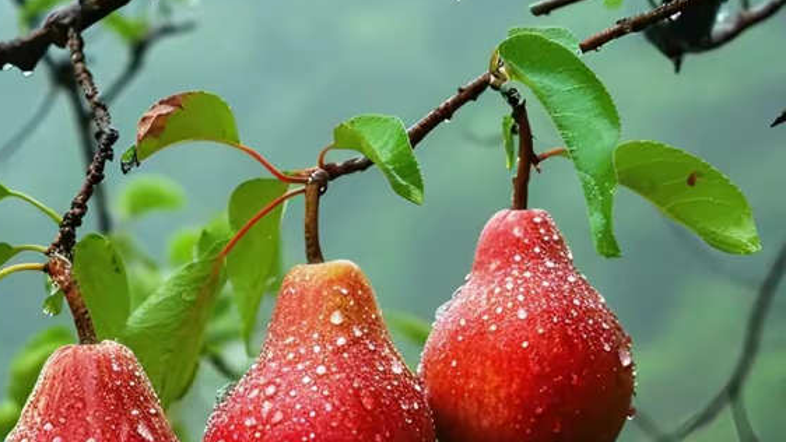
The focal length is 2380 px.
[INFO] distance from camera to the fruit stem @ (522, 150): 734 millimeters.
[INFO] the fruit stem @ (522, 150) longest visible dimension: 36 millimeters.
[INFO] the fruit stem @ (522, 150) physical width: 5 millimeters.
